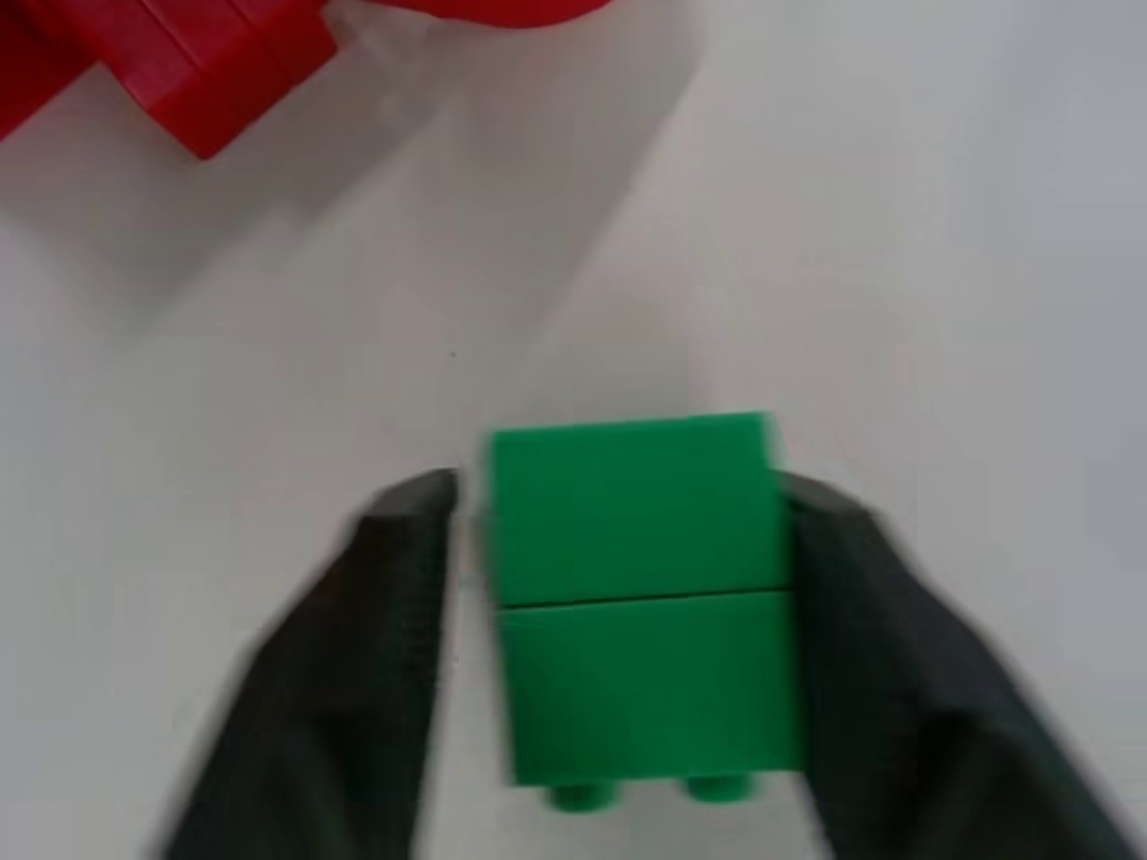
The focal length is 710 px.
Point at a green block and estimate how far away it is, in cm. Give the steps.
Position in the image: (642, 509)
Edge pixels: (490, 520), (780, 500)
Span in the image = √((780 − 490)² + (520 − 500)²) = 291 px
Real span ≈ 3.4 cm
Depth = focal length × real span ÷ span in the image = 710 × 3.4 ÷ 291 = 8.3 cm
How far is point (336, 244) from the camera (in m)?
0.111
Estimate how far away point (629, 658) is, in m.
0.079
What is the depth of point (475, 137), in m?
0.113
